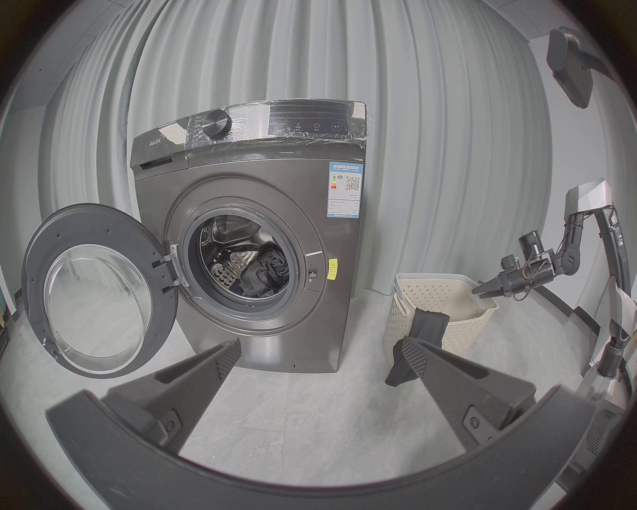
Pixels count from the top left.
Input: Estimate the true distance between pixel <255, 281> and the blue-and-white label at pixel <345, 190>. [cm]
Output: 40.9 cm
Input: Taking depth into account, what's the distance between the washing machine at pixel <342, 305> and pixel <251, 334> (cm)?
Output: 30.2 cm
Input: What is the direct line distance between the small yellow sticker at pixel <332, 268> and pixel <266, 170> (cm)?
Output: 25.4 cm
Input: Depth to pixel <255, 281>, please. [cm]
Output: 55.2 cm
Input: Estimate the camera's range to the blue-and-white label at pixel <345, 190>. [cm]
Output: 33.0 cm
